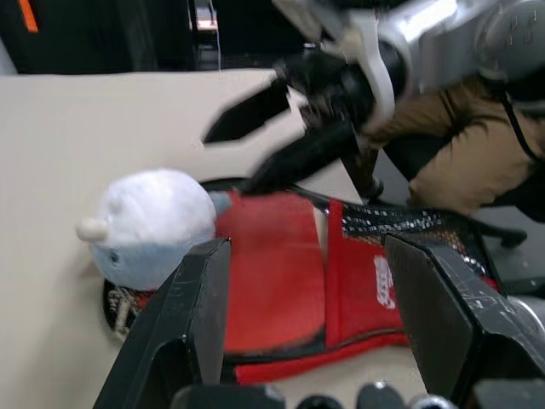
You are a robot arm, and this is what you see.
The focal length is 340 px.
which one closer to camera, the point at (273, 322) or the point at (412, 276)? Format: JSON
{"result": "point at (412, 276)"}
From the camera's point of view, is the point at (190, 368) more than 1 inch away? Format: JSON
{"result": true}
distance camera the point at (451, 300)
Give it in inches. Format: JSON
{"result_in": 2.6}
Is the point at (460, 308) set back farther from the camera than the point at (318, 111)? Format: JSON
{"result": false}
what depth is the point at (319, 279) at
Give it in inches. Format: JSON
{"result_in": 10.0}
